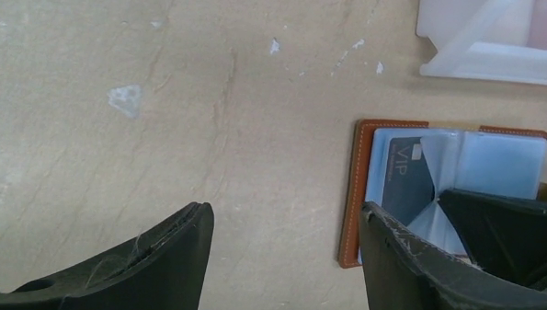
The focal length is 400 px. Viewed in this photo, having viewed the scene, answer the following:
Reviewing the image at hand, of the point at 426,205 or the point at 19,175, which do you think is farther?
the point at 426,205

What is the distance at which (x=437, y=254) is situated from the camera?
91 millimetres

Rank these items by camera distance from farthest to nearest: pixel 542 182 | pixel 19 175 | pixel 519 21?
pixel 542 182
pixel 519 21
pixel 19 175

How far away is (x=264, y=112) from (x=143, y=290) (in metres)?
0.16

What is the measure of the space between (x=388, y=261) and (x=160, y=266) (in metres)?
0.06

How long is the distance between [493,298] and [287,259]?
21.0 cm

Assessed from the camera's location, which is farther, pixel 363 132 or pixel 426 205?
pixel 426 205

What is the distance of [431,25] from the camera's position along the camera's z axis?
8.97 inches

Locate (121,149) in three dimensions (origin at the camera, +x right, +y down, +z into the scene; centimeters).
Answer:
(-8.0, -0.3, 21.6)

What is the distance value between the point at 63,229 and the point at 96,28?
10.6 cm

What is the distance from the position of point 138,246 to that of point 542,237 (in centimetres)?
22.0

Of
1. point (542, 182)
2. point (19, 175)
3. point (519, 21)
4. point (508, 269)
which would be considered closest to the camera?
point (19, 175)

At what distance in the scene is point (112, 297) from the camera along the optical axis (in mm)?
73

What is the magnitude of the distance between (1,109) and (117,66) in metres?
0.06

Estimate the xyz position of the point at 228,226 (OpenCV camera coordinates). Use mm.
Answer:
(-27, 43, 245)

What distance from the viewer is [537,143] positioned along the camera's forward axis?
286 mm

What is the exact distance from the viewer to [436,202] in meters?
0.28

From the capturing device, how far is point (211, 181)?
23.4cm

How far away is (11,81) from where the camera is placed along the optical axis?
0.19 m

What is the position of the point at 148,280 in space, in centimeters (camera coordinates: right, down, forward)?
(-2.7, 2.7, 8.9)

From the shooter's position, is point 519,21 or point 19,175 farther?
point 519,21

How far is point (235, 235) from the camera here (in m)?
0.25

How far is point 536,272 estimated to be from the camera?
0.696 ft
